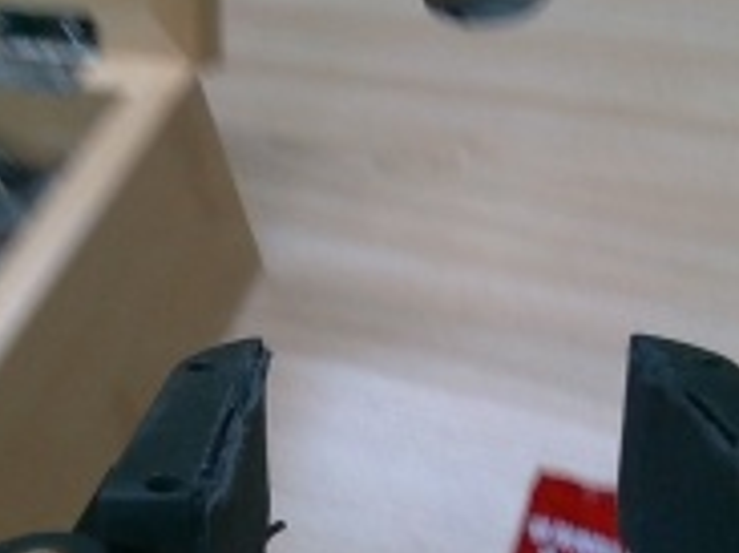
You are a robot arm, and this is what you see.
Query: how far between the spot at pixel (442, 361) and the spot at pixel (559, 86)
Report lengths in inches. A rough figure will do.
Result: 5
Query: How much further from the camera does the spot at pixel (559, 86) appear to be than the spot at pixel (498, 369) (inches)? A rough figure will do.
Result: 3
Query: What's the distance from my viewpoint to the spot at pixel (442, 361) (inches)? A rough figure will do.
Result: 9
